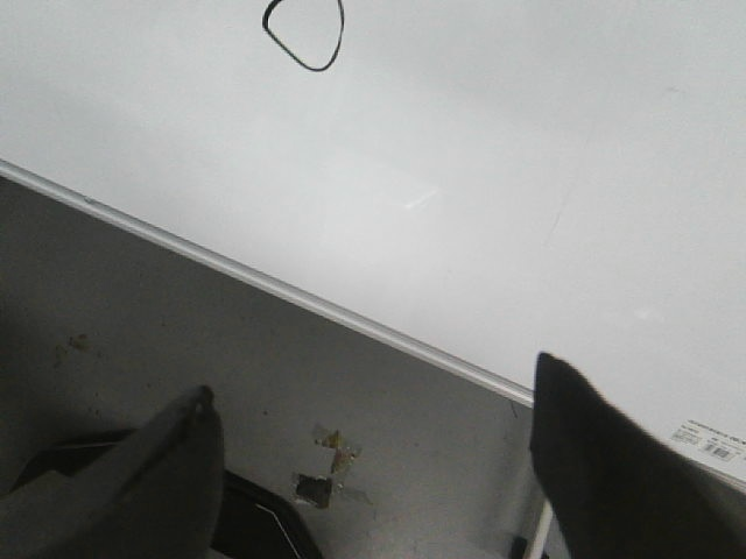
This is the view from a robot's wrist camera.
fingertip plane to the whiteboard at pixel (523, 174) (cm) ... 25.6
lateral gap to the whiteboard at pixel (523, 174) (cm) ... 9.1 to the right
